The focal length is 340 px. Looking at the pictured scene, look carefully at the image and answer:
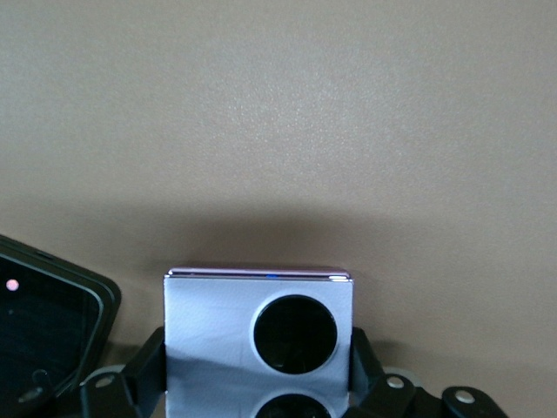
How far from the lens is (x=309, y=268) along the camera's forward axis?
140mm

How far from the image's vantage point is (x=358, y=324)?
145 mm

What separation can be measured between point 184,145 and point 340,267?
0.082m

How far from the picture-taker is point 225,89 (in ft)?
0.446

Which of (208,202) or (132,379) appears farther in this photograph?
(208,202)

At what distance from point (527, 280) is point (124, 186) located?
0.575ft

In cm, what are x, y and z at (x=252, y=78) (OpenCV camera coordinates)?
(-1.1, -5.4, 13.5)

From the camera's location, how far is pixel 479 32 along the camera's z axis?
0.132 meters

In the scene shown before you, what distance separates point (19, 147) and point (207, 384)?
124mm

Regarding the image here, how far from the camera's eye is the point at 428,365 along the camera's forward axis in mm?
146

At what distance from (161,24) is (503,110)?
142mm

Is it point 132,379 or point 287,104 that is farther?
point 287,104

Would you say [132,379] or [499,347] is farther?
[499,347]

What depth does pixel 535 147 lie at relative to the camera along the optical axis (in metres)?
0.137

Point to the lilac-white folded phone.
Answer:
(258, 335)

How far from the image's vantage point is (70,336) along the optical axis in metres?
0.133

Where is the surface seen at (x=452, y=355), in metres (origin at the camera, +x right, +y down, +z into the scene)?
(0.074, 0.062, 0.146)

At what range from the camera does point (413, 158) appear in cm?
13.8
